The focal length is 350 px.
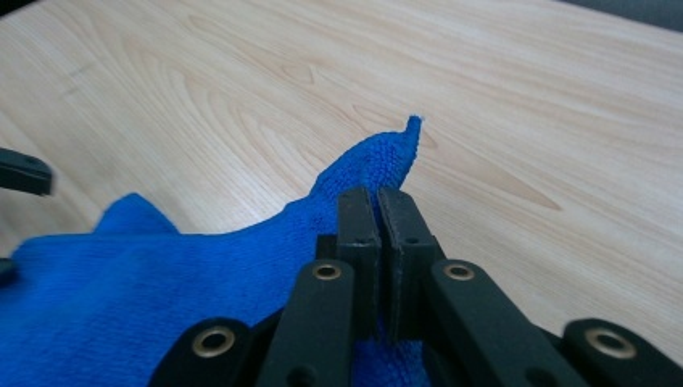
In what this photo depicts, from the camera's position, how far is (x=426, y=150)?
20.5 cm

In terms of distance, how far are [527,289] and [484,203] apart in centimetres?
4.7

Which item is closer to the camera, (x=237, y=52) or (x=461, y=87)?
(x=461, y=87)

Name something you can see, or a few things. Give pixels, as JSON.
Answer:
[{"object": "blue cloth", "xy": [163, 274]}]

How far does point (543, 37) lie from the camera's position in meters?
0.255

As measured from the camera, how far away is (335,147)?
21.2cm

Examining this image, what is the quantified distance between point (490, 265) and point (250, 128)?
0.162 meters

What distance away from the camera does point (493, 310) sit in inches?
2.30

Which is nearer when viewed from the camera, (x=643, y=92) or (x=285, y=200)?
(x=285, y=200)

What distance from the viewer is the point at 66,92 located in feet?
0.866

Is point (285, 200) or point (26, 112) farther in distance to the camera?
point (26, 112)

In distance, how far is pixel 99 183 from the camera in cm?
21.1

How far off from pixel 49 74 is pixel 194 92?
0.437ft

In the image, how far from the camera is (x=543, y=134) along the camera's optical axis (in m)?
0.204

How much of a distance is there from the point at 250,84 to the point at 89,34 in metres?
0.180

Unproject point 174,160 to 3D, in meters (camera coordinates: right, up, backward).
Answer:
(-0.103, 0.020, -0.216)

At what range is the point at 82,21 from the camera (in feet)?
1.055

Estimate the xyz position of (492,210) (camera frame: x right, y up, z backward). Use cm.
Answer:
(7.8, -0.9, -17.9)
